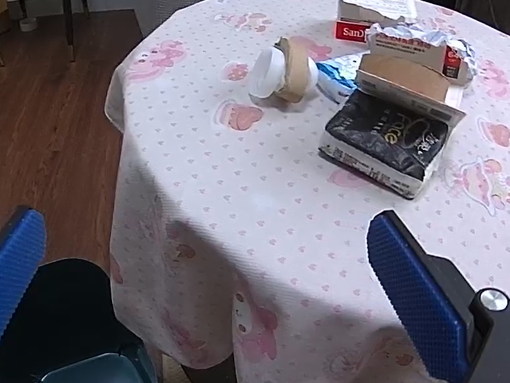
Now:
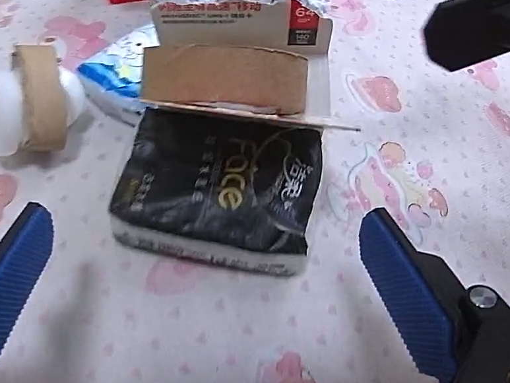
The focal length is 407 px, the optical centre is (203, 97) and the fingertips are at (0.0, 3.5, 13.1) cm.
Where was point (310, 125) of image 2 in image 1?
[443, 116]
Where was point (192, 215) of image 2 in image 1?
[369, 140]
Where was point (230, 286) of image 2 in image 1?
[375, 194]
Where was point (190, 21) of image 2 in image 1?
[391, 47]
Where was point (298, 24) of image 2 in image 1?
[449, 61]
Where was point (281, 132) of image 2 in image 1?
[426, 118]
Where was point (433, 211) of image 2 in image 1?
[508, 204]
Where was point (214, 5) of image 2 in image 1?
[405, 40]
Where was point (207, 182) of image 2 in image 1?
[380, 128]
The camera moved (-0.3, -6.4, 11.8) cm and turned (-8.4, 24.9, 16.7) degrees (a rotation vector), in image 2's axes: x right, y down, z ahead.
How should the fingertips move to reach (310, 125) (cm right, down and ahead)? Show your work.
Match in image 1: (443, 116)
Lens distortion: too large to triangulate
Estimated depth: about 14.0 cm
Right of the camera = (x - centre x) * depth / focal length = (310 - 203) * 14.0 / 407 = 3.7 cm
Down from the camera = (y - centre y) * depth / focal length = (125 - 97) * 14.0 / 407 = 1.0 cm
From the fingertips = (right, down, depth) - fingertips = (3.7, 1.0, 14.0) - (0.0, 3.5, 13.1) = (3.7, -2.5, 0.9) cm
If I closed now, would that point be between the fingertips? no
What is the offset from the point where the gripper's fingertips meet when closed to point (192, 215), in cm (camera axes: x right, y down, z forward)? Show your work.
Match in image 1: (369, 140)
Lens distortion: noticeable, but triangulation still works here
Without the rotation = (369, 140) rotated by (8.4, -24.9, -16.7) degrees = (182, 58)
Shift in y = 58 - 215 = -157 px
Pixels from centre = 58 - 97 = -39 px
Depth = (focal length * move down - pixels from centre * move ahead) / shift = (407 * (-6.4) - (-39) * 11.8) / (-157) = (-2604.8 - (-460.2)) / (-157) = -2144.6 / (-157) = 13.7 cm
Right of the camera: about -0.4 cm
Down from the camera: about 4.1 cm
From the fingertips = (right, down, depth) - fingertips = (-0.4, 4.1, 13.7) - (0.0, 3.5, 13.1) = (-0.4, 0.6, 0.6) cm
If I closed now, would that point be between the fingertips? yes
